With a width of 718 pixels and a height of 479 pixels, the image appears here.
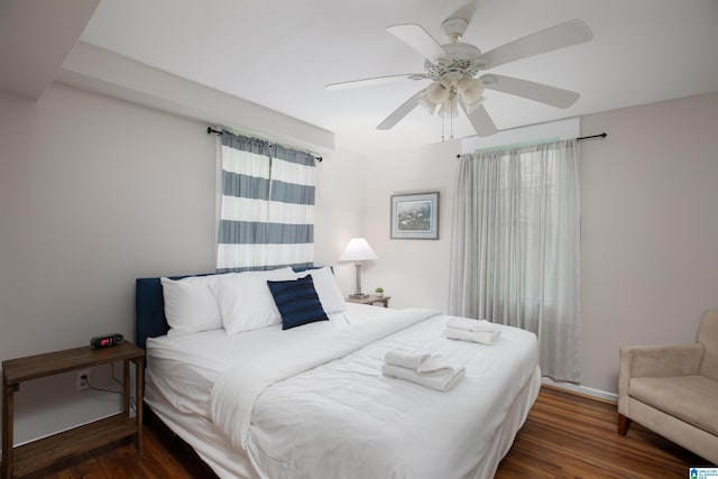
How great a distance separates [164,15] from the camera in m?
1.81

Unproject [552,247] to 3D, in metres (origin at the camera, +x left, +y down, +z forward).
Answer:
(-1.83, 0.07, 3.21)

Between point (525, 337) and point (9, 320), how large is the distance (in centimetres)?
332

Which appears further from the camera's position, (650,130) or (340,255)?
(340,255)

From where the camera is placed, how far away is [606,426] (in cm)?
254

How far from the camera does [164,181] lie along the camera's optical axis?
8.87 feet

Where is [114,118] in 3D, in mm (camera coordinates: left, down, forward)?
(1753, -871, 2441)

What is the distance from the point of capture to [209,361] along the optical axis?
191cm

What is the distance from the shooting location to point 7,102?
2.03 m

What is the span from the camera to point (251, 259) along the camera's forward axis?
3.26 m

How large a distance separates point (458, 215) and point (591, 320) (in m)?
1.59

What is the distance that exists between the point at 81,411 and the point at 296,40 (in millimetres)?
2799

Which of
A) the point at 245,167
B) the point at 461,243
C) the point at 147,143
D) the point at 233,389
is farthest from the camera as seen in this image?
the point at 461,243

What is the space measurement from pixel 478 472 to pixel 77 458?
7.73ft

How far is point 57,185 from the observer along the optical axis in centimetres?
220

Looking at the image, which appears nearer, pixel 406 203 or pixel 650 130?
pixel 650 130

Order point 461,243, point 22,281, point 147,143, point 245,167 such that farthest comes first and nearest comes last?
point 461,243
point 245,167
point 147,143
point 22,281

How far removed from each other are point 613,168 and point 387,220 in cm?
240

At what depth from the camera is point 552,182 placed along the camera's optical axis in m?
3.24

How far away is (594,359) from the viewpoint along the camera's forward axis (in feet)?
10.1

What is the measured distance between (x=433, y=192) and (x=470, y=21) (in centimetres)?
235

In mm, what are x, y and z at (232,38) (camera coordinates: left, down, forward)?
(746, -1187, 2008)
